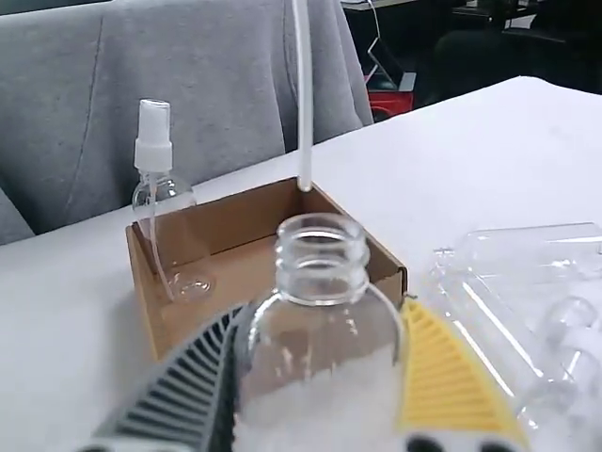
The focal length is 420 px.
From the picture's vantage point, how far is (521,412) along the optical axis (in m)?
0.22

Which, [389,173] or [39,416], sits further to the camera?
[389,173]

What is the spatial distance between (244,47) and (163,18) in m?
0.09

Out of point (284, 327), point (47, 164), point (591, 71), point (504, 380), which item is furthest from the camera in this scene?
point (591, 71)

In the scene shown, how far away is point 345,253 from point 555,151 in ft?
1.50

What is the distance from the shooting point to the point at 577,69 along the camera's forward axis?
1.30 meters

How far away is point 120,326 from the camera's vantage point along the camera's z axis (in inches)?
11.99

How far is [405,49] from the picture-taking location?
1859 mm

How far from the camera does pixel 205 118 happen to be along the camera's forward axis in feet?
1.59

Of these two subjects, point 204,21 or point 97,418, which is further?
point 204,21

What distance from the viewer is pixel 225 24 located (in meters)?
0.46

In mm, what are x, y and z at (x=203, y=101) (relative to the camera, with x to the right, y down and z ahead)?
(-110, -139, 477)

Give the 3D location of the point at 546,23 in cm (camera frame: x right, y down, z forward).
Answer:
(78.8, -65.3, 136.9)

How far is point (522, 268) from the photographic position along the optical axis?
1.009ft

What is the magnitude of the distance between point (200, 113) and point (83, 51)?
0.413 ft

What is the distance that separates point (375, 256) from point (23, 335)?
0.849 feet

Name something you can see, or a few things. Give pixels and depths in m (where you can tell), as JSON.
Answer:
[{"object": "box", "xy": [236, 236], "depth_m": 0.370}, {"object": "clear open-necked bottle", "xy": [320, 312]}]

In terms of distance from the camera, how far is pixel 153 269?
33.1 centimetres
